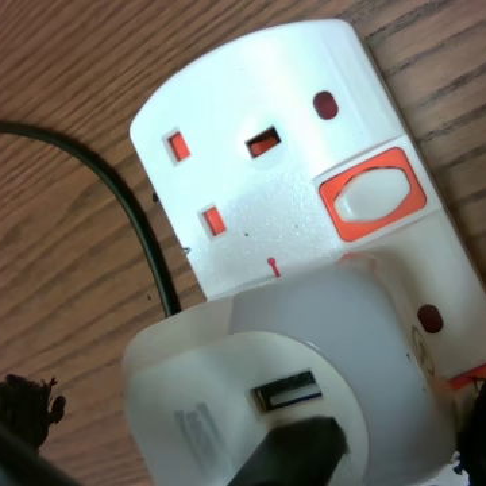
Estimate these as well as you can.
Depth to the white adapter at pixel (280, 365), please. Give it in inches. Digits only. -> 3
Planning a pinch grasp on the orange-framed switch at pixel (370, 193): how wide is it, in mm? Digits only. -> 21
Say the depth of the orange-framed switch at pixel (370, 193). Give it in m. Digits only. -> 0.10
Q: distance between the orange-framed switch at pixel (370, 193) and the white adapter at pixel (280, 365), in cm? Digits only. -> 5
